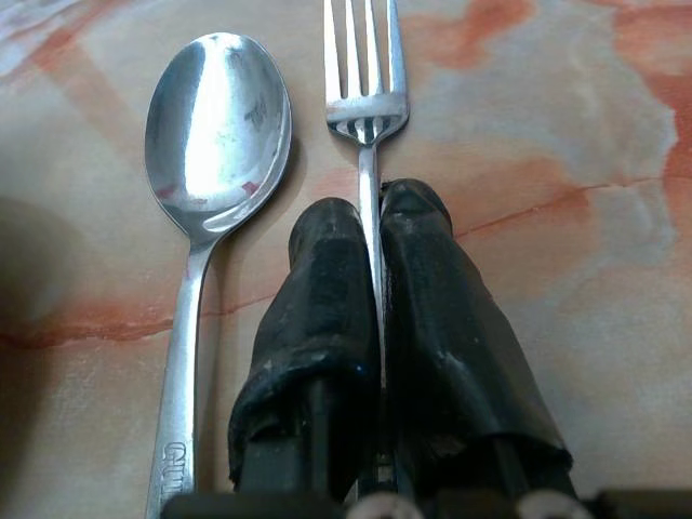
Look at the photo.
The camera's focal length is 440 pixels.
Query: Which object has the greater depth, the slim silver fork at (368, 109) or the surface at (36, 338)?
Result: The slim silver fork at (368, 109) is further away.
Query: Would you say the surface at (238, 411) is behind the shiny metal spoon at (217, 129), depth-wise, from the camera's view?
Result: nope
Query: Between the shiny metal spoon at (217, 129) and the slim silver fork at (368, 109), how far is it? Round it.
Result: My estimate is 4 centimeters.
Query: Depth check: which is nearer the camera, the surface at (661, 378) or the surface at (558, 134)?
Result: Looks like the surface at (661, 378).
